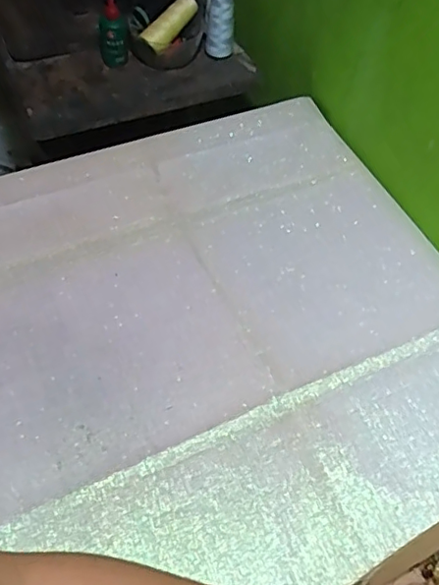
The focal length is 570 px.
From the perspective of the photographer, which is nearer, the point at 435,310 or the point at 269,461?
the point at 269,461

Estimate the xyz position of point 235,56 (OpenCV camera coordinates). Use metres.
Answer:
(0.028, -0.413, 0.984)

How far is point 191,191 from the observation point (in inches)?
30.41

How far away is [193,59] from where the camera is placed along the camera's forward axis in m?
0.956

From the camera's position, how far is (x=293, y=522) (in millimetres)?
547

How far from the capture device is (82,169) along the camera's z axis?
78.3 cm

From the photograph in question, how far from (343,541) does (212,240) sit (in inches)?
14.55

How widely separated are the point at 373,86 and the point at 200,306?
1.284 feet

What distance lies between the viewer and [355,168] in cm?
80.6

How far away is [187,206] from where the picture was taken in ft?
2.483

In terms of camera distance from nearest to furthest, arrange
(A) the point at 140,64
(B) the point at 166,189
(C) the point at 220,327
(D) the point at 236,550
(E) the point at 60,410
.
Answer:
(D) the point at 236,550
(E) the point at 60,410
(C) the point at 220,327
(B) the point at 166,189
(A) the point at 140,64

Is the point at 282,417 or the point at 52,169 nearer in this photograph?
the point at 282,417

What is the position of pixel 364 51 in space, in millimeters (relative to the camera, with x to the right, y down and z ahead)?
(196, -325, 761)

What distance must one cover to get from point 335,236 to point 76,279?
1.097ft

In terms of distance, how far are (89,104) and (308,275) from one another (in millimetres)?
440

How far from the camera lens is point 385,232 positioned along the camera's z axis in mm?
752

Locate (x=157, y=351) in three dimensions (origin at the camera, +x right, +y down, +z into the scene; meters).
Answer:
(-0.069, 0.065, 0.640)

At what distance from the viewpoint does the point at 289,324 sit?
672mm

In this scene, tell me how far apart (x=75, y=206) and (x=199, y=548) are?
0.448 metres

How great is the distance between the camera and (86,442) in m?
0.580

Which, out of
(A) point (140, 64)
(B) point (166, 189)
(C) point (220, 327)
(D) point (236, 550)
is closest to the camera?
(D) point (236, 550)

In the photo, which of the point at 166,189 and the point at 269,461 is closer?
the point at 269,461

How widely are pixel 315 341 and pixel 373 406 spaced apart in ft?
0.305
